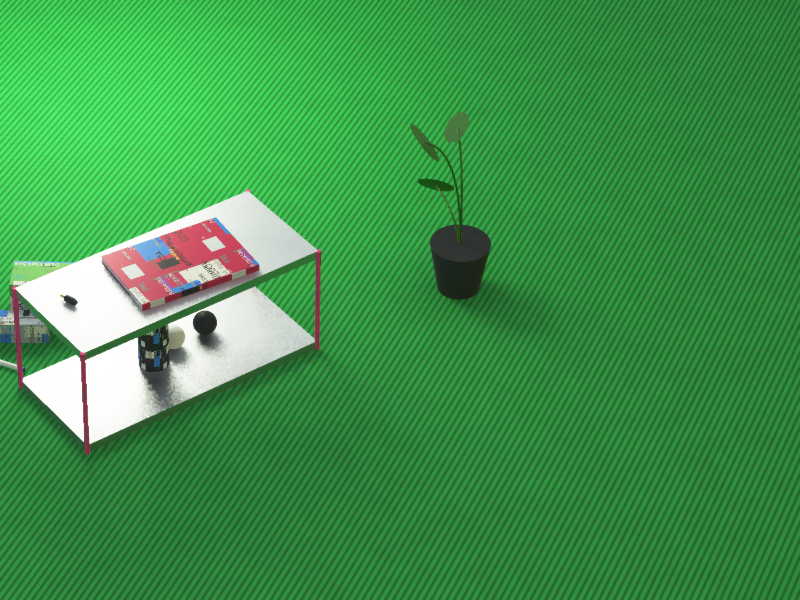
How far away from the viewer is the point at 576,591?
488.2cm

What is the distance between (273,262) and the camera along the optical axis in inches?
203.79

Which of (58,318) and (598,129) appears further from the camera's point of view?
(598,129)

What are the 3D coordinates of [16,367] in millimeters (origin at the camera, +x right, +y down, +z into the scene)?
(-661, 116, 5265)

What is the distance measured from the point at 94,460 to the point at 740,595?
109.3 centimetres

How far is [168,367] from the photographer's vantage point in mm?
5262

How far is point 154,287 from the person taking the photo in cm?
509.4

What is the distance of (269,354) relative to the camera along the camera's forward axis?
5297 mm

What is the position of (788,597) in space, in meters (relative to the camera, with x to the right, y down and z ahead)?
(0.621, 0.475, 4.884)

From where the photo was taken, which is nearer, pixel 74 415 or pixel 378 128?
pixel 74 415

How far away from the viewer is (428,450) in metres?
5.138

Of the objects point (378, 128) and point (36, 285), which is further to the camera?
point (378, 128)

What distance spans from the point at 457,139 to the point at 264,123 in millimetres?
634

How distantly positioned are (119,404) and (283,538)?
1.375 feet

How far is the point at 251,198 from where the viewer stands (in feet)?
17.441

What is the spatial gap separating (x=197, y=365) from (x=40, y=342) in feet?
0.941

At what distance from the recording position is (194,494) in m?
5.036
